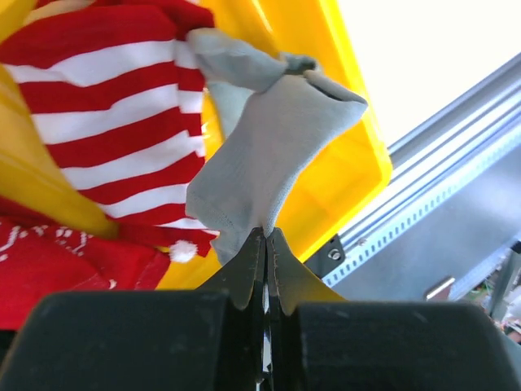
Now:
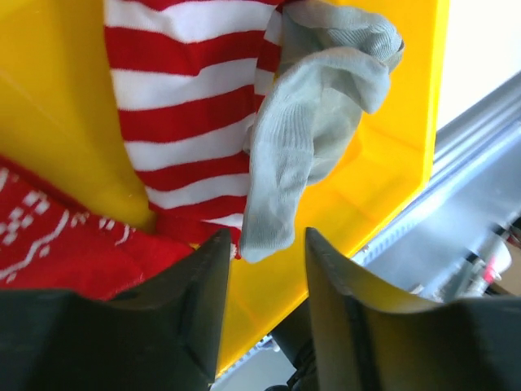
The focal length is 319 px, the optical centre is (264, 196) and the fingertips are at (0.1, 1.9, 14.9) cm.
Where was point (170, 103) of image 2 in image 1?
[93, 133]
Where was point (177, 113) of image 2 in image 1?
[101, 140]
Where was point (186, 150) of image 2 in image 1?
[121, 169]
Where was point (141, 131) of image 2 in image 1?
[70, 159]
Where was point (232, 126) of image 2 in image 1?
[160, 145]
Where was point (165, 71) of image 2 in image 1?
[75, 110]
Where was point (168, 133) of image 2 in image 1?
[95, 158]
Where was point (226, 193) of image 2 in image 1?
[169, 201]
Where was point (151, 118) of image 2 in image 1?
[77, 147]
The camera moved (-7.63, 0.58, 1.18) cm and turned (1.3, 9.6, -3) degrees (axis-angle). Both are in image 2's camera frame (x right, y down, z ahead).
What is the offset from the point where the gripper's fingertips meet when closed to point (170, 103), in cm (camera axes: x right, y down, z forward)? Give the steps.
Match in image 1: (93, 133)
Lens distortion: small
Without the rotation = (93, 133) rotated by (-1.3, -9.6, 3) degrees = (22, 122)
Parallax in x = 22 - 170 = -148 px
Pixels from centre = 22 - 264 = -242 px
Depth = (focal length * move right - pixels from centre * move ahead) / parallax = (319 * (-7.63) - (-242) * 1.18) / (-148) = (-2433.97 - (-285.56)) / (-148) = -2148.41 / (-148) = 14.5 cm
Right of the camera = (x - centre x) * depth / focal length = (170 - 264) * 14.5 / 319 = -4.3 cm
Down from the camera = (y - centre y) * depth / focal length = (103 - 196) * 14.5 / 319 = -4.2 cm
Offset = (right, down, depth) - fingertips = (-4.3, -4.2, 14.5) - (0.1, 1.9, 14.9) = (-4.4, -6.1, -0.4) cm
Between the fingers? no
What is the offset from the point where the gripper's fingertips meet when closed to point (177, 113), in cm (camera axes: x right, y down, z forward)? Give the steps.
Match in image 1: (101, 140)
Lens distortion: small
Without the rotation = (101, 140) rotated by (-1.3, -9.6, 3) degrees = (31, 131)
Parallax in x = 31 - 177 = -146 px
Pixels from centre = 31 - 264 = -233 px
Depth = (focal length * move right - pixels from centre * move ahead) / parallax = (319 * (-7.63) - (-233) * 1.18) / (-146) = (-2433.97 - (-274.94)) / (-146) = -2159.03 / (-146) = 14.8 cm
Right of the camera = (x - centre x) * depth / focal length = (177 - 264) * 14.8 / 319 = -4.0 cm
Down from the camera = (y - centre y) * depth / focal length = (113 - 196) * 14.8 / 319 = -3.9 cm
Offset = (right, down, depth) - fingertips = (-4.0, -3.9, 14.8) - (0.1, 1.9, 14.9) = (-4.1, -5.8, -0.1) cm
Between the fingers? no
